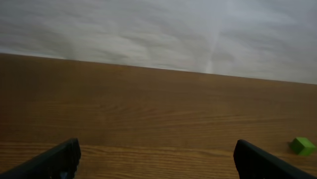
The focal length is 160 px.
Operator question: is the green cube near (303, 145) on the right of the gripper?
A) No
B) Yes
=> B
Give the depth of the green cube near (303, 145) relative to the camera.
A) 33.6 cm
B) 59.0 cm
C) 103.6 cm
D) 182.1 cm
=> A
